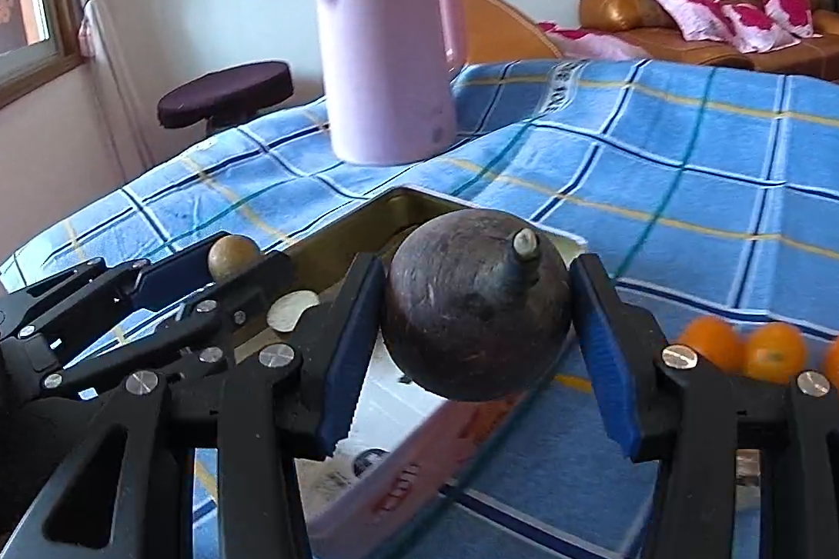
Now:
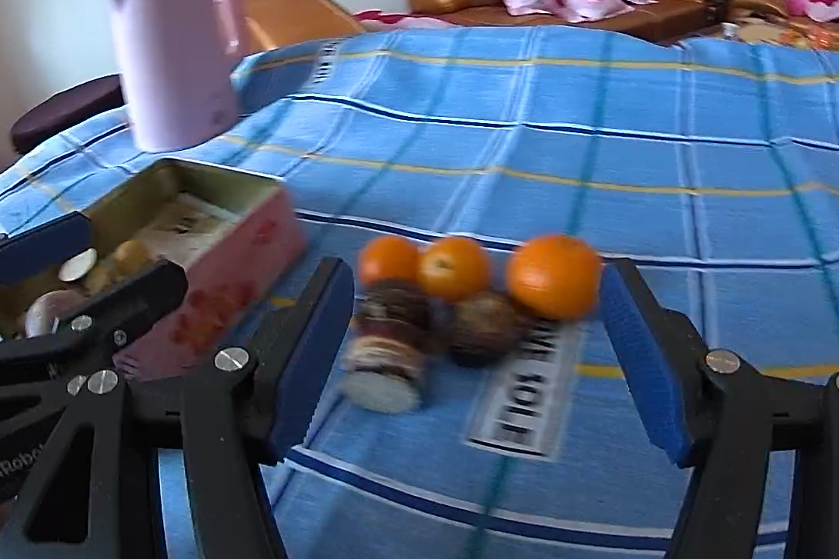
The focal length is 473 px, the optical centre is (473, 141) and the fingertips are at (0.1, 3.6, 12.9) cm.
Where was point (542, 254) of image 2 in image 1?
out of view
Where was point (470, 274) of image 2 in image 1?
[796, 365]
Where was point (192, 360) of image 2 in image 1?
[468, 452]
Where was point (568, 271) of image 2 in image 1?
out of view
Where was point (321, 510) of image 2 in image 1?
out of view
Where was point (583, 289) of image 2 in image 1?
out of view
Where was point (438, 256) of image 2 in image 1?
[771, 347]
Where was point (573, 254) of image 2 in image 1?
out of view
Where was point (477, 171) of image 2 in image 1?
[753, 236]
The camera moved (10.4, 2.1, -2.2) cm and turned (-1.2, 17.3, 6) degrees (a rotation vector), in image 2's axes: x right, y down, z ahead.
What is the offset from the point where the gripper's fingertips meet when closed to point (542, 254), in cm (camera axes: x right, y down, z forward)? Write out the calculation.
Match in image 1: out of view, so can't triangulate
Estimated depth ≈ 21.6 cm
Right of the camera = (x − centre x) × depth ÷ focal length = (542 − 473) × 21.6 ÷ 473 = 3.2 cm
Down from the camera = (y − centre y) × depth ÷ focal length = (254 − 141) × 21.6 ÷ 473 = 5.2 cm
From the fingertips = (right, down, depth) − fingertips = (3.2, 5.2, 21.6) − (0.1, 3.6, 12.9) = (3.1, 1.6, 8.7) cm
Would the fingertips close on that exact spot? no
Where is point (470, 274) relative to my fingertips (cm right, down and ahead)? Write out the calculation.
Match in image 1: (796, 365)
Lens distortion: too large to triangulate
Estimated depth ≈ 21.9 cm
Right of the camera = (x − centre x) × depth ÷ focal length = (470 − 473) × 21.9 ÷ 473 = -0.1 cm
Down from the camera = (y − centre y) × depth ÷ focal length = (274 − 141) × 21.9 ÷ 473 = 6.2 cm
From the fingertips = (right, down, depth) − fingertips = (-0.1, 6.2, 21.9) − (0.1, 3.6, 12.9) = (-0.2, 2.6, 9.0) cm
Would the fingertips close on that exact spot? no
